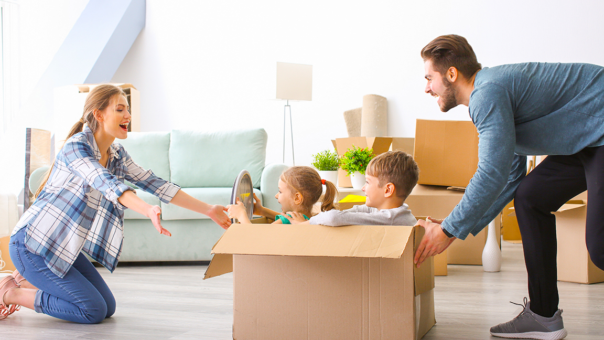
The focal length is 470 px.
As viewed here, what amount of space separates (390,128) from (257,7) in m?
1.87

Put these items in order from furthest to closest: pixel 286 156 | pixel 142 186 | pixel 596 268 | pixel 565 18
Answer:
pixel 286 156
pixel 565 18
pixel 596 268
pixel 142 186

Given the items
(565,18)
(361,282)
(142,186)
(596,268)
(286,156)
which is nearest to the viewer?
(361,282)

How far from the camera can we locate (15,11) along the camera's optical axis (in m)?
4.68

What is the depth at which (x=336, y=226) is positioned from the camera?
1.19m

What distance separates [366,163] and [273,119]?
214cm

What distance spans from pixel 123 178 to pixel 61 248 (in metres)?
0.34

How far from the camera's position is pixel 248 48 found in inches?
193

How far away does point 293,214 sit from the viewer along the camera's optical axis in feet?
5.21

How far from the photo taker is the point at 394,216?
1.33 meters

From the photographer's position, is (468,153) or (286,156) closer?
(468,153)

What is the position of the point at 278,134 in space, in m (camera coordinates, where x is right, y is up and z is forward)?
(-0.24, 0.37, 4.81)

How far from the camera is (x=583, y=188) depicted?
133 cm

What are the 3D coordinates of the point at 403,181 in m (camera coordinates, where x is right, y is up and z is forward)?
(0.31, -0.04, 1.46)

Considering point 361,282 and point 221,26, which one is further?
point 221,26

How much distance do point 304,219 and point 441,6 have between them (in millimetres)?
3417

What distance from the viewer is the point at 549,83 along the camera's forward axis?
1220 millimetres

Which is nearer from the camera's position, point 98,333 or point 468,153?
point 98,333

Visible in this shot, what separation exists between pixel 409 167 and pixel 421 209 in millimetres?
1151

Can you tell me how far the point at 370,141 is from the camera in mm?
2900

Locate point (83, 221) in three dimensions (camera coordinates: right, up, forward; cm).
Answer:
(-74, -17, 161)

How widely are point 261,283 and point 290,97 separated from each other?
2744mm

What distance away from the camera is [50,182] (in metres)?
1.62
